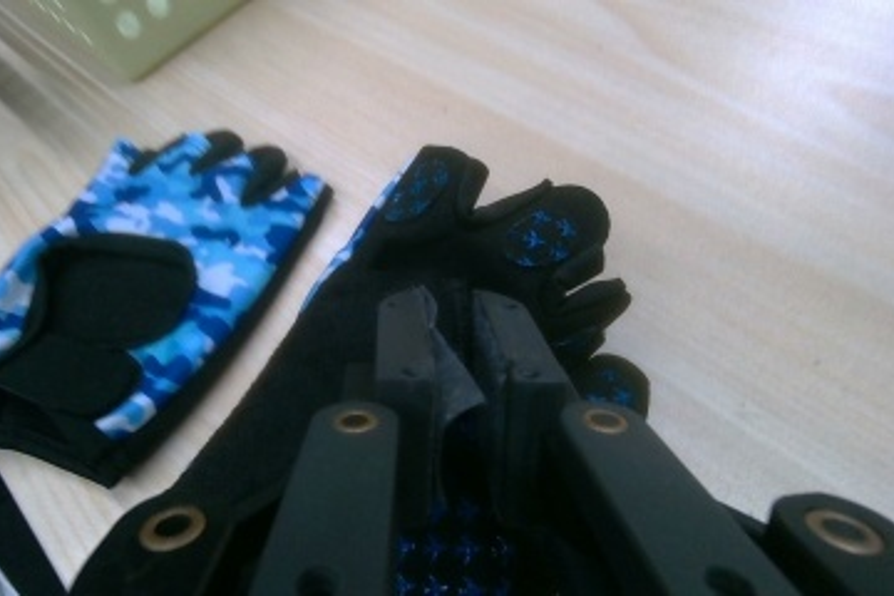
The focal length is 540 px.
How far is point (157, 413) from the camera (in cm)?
14.5
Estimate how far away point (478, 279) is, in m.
0.11
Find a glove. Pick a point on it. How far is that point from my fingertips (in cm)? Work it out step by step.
Where the fingertips would meet: pixel (439, 329), depth ≈ 11.2 cm
Glove: pixel (120, 301), depth ≈ 16.1 cm
Ahead = object depth - fingertip depth = 16.1 - 11.2 = 4.9 cm
Right of the fingertips ≈ -9.2 cm
Down from the fingertips ≈ -0.5 cm
Total distance = √(ahead² + right² + down²) = √(4.9² + (-9.2)² + (-0.5)²) = 10.4 cm
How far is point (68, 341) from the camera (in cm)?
15.4
